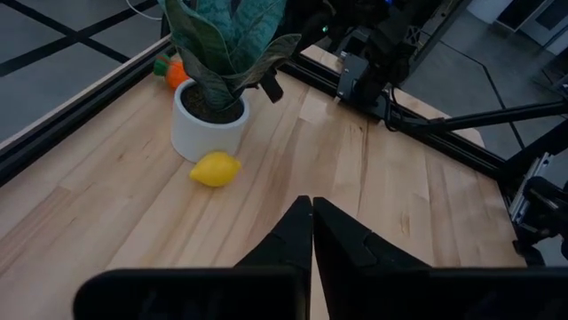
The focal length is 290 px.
The camera sees the surface at (23, 224) at a depth of 273 mm.
The surface at (415, 249) appears at a camera distance of 433 mm.
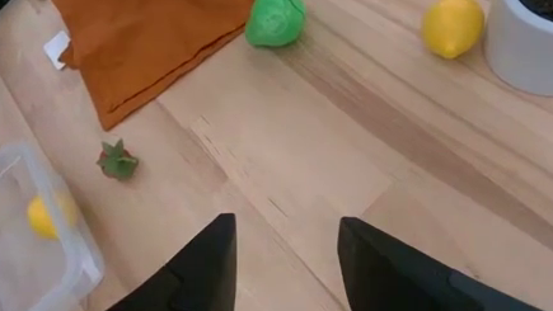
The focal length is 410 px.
The camera sees the surface at (131, 198) at a depth of 393 mm.
The surface at (145, 149) appears at a camera distance of 409 mm.
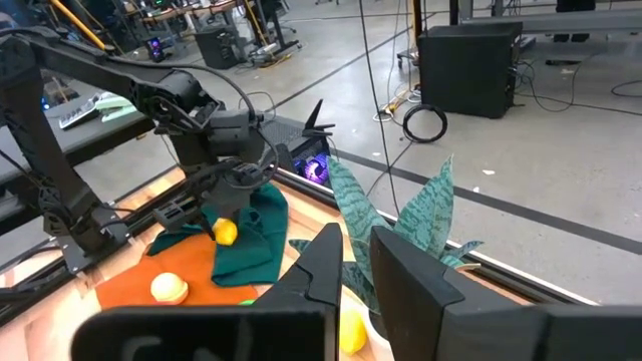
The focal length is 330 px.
The camera sees the surface at (502, 50) at a depth of 1953 mm.
The surface at (455, 21) appears at a camera distance of 2667 mm.
